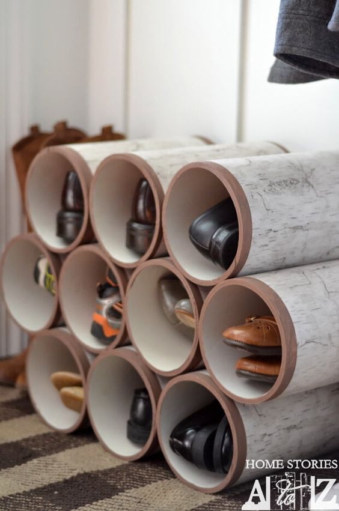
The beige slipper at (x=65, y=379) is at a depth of 2.05 m.
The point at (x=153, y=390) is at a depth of 1.85 m.
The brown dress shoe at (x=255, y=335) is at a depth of 1.67 m.
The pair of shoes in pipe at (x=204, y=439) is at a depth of 1.77 m.
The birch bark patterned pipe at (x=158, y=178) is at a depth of 1.83 m.
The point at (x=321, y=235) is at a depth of 1.73 m.
